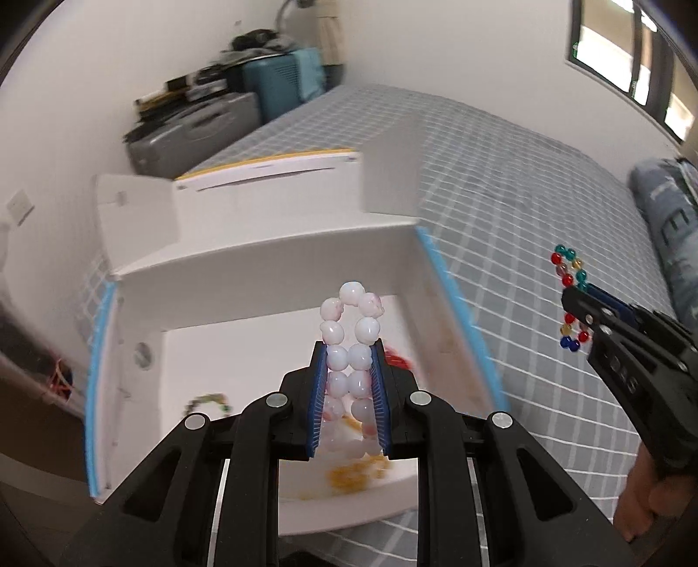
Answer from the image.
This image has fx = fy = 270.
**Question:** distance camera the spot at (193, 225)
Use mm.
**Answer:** roughly 413 mm

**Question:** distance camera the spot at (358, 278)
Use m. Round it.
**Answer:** roughly 0.31 m

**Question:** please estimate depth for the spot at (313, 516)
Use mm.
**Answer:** roughly 189 mm

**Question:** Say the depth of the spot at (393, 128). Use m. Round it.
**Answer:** roughly 0.29 m

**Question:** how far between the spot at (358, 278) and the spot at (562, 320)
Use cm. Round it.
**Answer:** roughly 34 cm

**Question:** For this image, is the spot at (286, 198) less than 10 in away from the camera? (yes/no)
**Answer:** no

